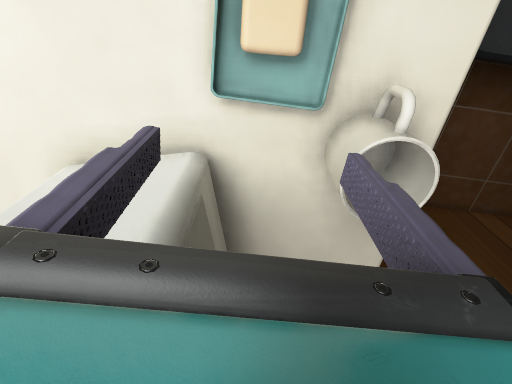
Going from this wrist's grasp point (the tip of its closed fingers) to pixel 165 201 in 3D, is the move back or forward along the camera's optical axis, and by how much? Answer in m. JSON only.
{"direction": "forward", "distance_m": 0.034}

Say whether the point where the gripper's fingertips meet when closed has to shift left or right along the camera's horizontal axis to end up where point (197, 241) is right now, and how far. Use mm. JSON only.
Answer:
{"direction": "left", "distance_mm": 49}

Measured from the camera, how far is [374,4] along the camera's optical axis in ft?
0.925

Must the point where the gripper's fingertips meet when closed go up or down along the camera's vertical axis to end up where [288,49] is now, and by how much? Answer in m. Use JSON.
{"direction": "up", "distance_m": 0.109}

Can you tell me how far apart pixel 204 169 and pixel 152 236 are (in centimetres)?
13.7

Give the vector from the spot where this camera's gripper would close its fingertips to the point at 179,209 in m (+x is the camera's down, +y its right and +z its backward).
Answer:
(0.039, -0.061, -0.033)

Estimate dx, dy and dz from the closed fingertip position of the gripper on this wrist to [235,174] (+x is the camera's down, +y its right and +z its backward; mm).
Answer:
(3, -24, -163)

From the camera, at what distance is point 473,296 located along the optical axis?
77mm

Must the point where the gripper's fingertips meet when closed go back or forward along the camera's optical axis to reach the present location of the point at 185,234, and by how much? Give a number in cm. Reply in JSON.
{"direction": "forward", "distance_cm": 2.5}

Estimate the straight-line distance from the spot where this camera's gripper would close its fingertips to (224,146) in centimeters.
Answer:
15.3

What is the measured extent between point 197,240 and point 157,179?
0.073 metres

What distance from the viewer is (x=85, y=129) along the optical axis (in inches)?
13.51

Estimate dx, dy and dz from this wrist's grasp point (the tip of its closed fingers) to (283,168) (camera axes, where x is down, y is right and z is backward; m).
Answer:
(-0.004, 0.035, -0.159)

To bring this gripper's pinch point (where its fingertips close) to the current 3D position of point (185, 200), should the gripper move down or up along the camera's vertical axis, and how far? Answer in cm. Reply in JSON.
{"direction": "down", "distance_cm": 3.2}

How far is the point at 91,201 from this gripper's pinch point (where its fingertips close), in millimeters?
116

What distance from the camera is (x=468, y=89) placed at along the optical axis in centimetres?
115.3

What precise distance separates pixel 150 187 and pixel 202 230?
0.201 ft

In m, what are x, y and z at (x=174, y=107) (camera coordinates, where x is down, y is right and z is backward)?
(-0.095, -0.091, -0.330)

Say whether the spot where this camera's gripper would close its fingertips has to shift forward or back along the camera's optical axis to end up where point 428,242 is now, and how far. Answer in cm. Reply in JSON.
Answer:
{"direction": "back", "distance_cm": 8.9}

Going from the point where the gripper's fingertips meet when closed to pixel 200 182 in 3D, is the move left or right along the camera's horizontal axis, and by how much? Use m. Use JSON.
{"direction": "left", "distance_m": 0.055}
